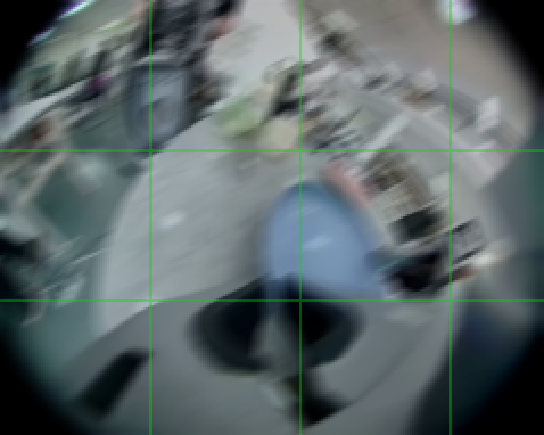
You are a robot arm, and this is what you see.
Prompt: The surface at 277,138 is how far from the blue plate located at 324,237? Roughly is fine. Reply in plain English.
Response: Straight line: 26 centimetres.

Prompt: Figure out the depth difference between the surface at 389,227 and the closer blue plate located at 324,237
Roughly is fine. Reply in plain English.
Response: 40 centimetres farther.

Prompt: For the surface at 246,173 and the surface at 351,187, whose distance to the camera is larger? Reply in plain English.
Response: The surface at 351,187 is further away.

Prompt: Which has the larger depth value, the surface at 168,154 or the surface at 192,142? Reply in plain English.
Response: The surface at 192,142 is farther.

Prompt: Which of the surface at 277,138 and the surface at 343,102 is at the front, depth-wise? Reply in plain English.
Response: The surface at 277,138 is the nearer one.

